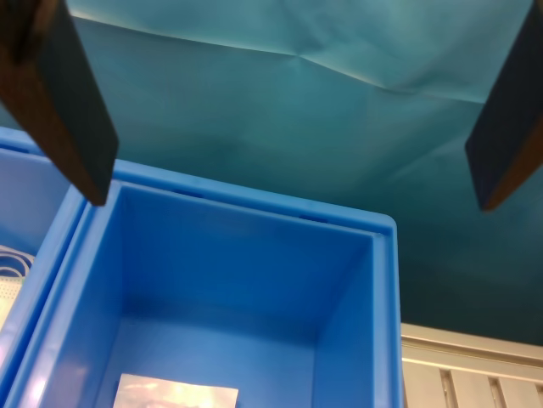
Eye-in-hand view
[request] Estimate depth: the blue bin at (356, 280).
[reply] 28.8 cm
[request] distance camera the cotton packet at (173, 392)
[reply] 32.8 cm
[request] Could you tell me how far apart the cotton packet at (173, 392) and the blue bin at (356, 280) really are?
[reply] 13.7 cm
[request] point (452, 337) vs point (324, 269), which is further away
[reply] point (452, 337)
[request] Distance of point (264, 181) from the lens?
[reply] 47.2 cm
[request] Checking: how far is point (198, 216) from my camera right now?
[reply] 27.6 cm
